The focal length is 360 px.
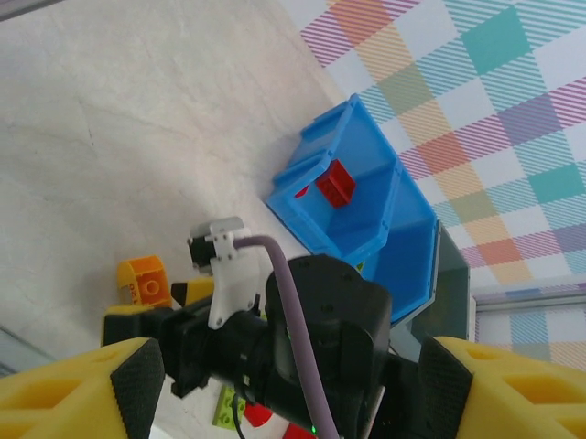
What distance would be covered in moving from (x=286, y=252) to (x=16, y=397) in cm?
47.8

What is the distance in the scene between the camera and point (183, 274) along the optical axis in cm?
40.9

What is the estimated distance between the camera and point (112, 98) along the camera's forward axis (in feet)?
1.31

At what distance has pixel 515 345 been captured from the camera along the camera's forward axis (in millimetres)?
987

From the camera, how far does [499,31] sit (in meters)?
0.62

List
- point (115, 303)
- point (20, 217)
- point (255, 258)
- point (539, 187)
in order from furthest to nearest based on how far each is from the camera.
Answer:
point (539, 187), point (115, 303), point (20, 217), point (255, 258)

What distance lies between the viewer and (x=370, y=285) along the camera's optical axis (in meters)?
0.20

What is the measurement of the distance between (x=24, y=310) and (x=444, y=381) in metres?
0.34

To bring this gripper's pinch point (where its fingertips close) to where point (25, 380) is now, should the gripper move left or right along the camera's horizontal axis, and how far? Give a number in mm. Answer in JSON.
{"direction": "left", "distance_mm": 51}

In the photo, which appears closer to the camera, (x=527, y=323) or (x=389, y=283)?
(x=389, y=283)

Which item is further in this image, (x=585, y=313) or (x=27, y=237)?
(x=585, y=313)

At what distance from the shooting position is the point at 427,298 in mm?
587

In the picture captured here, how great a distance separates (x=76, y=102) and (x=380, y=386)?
0.39m

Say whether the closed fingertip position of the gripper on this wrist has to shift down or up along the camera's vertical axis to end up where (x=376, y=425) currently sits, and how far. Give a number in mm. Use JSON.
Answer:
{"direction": "down", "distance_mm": 89}

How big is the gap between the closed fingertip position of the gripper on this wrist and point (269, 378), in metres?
0.17

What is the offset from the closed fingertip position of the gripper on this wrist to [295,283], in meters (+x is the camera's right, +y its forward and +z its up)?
(0.004, 0.112, -0.001)

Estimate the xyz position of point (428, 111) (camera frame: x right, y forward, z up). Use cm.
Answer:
(29.9, 75.6, 23.2)

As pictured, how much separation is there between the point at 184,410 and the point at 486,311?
3.342ft

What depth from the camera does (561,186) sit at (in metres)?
0.77

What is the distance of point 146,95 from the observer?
434 millimetres

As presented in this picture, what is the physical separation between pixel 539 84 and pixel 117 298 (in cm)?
77.1

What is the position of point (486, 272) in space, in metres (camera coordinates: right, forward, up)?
(0.568, 1.019, -0.147)

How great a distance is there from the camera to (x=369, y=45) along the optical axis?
0.71 m

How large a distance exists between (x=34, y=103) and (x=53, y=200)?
0.10m

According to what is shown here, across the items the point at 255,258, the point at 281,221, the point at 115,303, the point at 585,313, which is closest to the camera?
the point at 255,258

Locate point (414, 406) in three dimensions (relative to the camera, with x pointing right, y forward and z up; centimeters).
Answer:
(7.6, 21.3, -11.1)

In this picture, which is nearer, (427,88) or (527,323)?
(427,88)
